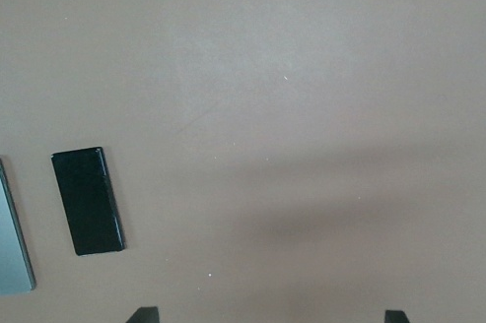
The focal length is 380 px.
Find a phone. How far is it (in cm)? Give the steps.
Location: (83, 175)
Edges: (76, 150), (101, 252)
Size in the image = √((101 - 76)² + (252 - 150)²) = 105 px
True size ≈ 15.7 cm
Distance = focal length · true size / size in the image = 380 · 15.7 / 105 = 56.8 cm
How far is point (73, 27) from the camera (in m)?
0.517
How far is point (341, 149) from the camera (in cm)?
55.2
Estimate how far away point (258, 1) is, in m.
0.512
